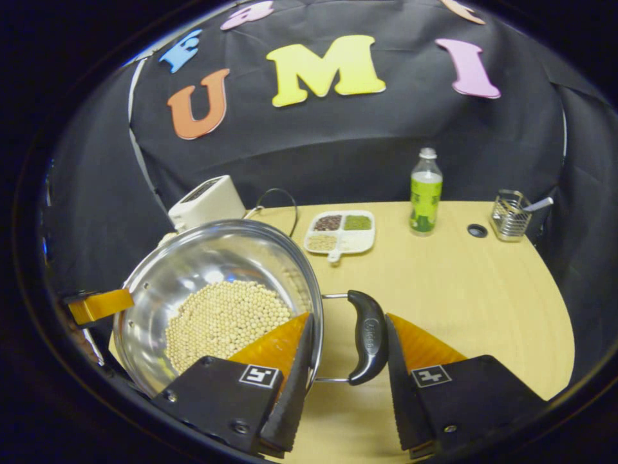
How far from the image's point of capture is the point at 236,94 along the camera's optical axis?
534 millimetres

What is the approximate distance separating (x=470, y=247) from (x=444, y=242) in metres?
0.065

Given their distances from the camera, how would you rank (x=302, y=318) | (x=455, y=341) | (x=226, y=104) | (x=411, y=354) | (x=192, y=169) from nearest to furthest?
(x=411, y=354) < (x=302, y=318) < (x=455, y=341) < (x=226, y=104) < (x=192, y=169)

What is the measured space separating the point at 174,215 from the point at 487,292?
737 mm

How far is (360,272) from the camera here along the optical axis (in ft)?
1.281

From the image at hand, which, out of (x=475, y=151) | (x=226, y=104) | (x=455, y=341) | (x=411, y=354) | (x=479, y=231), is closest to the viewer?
(x=411, y=354)

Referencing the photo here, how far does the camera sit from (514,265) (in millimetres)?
261

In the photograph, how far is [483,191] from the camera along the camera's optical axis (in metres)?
0.542

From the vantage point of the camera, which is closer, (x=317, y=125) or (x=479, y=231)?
(x=479, y=231)

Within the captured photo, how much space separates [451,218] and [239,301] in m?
0.521

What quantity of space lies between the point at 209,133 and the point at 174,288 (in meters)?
0.667

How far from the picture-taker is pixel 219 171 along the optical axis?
742mm

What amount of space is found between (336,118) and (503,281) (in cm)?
66.5

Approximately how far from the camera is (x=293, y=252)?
186 mm

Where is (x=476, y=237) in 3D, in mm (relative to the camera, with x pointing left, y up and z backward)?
(-384, -12, -363)

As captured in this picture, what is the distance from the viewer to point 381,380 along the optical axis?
0.198 meters

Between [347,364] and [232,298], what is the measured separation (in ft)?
0.626

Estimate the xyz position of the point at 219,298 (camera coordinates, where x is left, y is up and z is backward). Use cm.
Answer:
(11.8, -9.4, -23.6)

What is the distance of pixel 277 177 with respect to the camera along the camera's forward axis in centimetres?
73.2

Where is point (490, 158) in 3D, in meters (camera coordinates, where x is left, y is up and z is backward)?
(-0.598, 0.298, -0.458)

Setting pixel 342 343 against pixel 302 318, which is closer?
pixel 302 318

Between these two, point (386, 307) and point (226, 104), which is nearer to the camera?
point (386, 307)

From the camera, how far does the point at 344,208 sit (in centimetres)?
59.8
